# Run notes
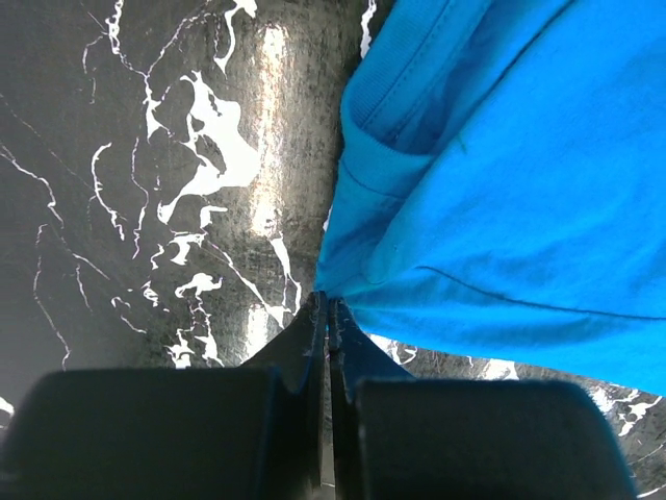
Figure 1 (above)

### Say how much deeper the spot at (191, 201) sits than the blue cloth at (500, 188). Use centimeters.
It's 2.5 centimetres farther away.

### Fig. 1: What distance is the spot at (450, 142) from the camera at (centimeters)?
The spot at (450, 142) sits about 11.6 centimetres away.

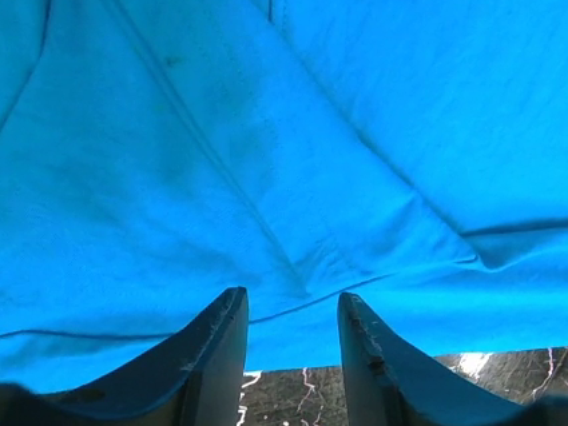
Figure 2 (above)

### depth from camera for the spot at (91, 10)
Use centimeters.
It's 14.3 centimetres away.

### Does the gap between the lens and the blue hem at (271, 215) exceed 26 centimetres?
No

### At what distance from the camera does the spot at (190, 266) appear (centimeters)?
Maybe 19.4 centimetres.

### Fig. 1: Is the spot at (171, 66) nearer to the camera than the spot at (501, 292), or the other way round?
The spot at (171, 66) is closest.

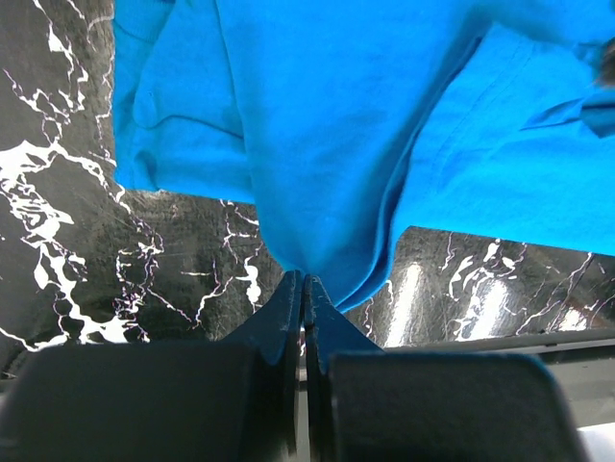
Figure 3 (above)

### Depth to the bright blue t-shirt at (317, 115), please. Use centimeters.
Approximately 16.2 centimetres.

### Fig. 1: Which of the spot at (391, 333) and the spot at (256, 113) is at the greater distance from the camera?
It's the spot at (391, 333).

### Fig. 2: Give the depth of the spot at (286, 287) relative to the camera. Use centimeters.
It's roughly 21.3 centimetres from the lens.

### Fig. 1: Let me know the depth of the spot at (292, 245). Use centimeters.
Estimated at 16.0 centimetres.

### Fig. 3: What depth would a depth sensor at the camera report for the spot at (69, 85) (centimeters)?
The spot at (69, 85) sits about 15.4 centimetres away.

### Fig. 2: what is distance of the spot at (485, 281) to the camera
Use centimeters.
Depth: 24.0 centimetres.

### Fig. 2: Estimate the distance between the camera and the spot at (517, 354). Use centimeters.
Close to 30.1 centimetres.

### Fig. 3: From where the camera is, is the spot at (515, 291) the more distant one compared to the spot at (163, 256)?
Yes

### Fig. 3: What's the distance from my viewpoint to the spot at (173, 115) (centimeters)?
15.2 centimetres.

